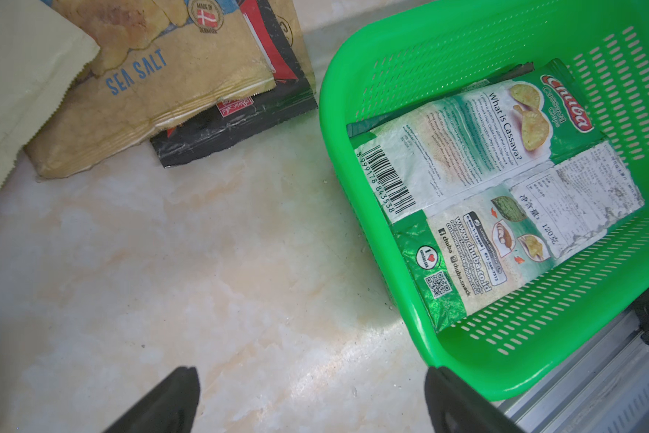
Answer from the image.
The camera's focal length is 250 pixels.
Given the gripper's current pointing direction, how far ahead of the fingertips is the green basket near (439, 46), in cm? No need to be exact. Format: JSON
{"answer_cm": 18}
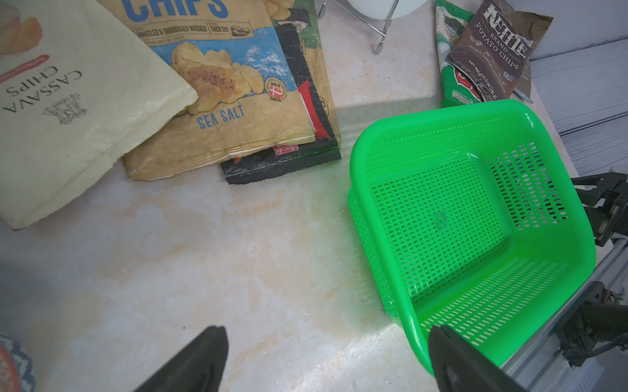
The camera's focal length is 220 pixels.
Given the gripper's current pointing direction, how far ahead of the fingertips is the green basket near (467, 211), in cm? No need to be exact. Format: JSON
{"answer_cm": 27}
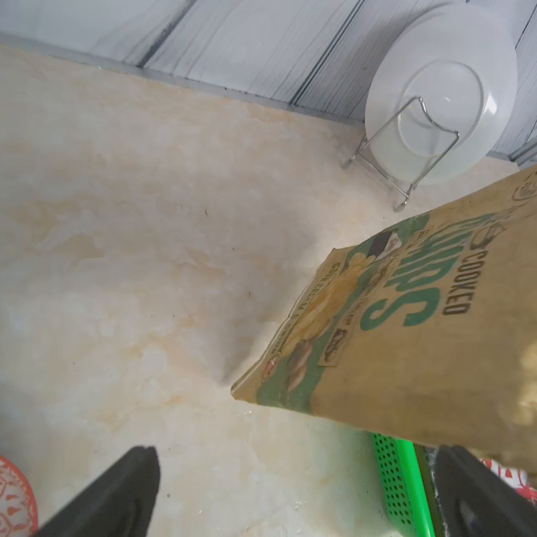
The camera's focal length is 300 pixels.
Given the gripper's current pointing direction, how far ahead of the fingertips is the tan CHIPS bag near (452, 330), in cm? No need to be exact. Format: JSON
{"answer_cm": 4}
